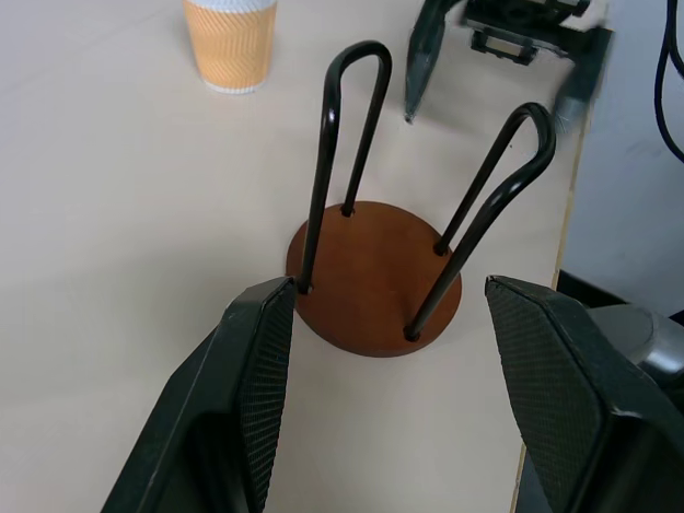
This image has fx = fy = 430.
depth of the spot at (x=258, y=491)
[A] 3.3 cm [B] 7.1 cm [C] 1.5 cm [D] 15.1 cm
Answer: B
Not the pixel distance, the real one: how far is the spot at (x=369, y=361) from the spot at (x=414, y=246)?
[A] 4.9 cm [B] 8.1 cm
Answer: B
The spot at (x=369, y=361): more than 32 cm from the lens or not?
[A] No [B] Yes
Answer: A
Give me the range from the camera to the spot at (x=326, y=131).
[A] 11.4 cm [B] 32.1 cm [C] 22.7 cm [D] 16.1 cm
Answer: D
